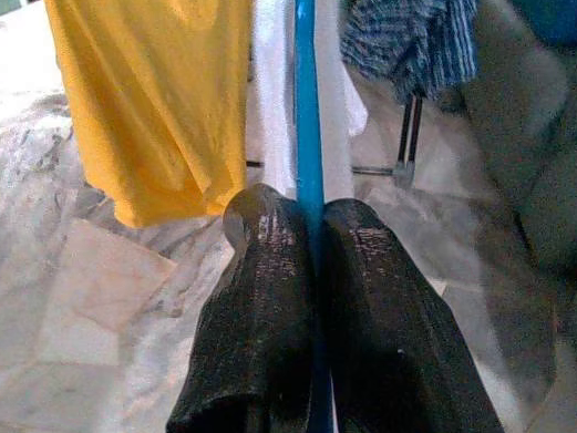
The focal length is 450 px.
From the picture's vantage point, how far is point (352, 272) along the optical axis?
2.66 inches

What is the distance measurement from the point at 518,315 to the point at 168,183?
2.364 ft

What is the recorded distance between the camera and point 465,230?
106.6 centimetres

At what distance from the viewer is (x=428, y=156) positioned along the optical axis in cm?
125.8

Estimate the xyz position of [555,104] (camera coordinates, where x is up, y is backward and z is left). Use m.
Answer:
(0.204, -0.829, -0.484)

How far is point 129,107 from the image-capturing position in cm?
60.1

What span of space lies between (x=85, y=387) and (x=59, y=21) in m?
0.63

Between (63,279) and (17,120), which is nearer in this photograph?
(63,279)

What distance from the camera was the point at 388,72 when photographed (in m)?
0.62

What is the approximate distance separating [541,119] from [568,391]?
1.610ft

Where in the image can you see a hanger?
[306, 106]

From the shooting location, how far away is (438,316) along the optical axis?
0.06 meters

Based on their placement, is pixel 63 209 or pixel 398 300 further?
pixel 63 209

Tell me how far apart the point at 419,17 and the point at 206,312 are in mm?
583

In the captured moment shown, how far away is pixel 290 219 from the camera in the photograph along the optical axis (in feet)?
0.26

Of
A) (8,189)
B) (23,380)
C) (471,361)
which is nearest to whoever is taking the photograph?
(471,361)

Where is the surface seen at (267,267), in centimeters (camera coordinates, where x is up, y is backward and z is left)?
(-0.7, -6.6, 0.3)

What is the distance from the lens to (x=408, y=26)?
570 mm
